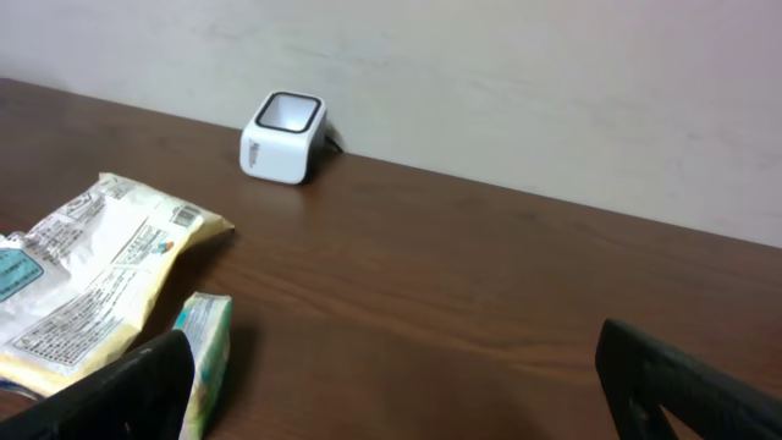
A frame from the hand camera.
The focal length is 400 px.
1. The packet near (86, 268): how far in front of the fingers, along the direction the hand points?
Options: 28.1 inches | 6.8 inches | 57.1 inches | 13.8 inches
6.8 inches
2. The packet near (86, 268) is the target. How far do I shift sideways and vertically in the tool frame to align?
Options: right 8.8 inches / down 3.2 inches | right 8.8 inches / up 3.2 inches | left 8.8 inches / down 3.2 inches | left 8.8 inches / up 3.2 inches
left 8.8 inches / down 3.2 inches
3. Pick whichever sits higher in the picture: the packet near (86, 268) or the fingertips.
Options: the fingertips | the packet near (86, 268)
the packet near (86, 268)
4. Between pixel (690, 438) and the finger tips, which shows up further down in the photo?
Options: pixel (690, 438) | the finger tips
pixel (690, 438)
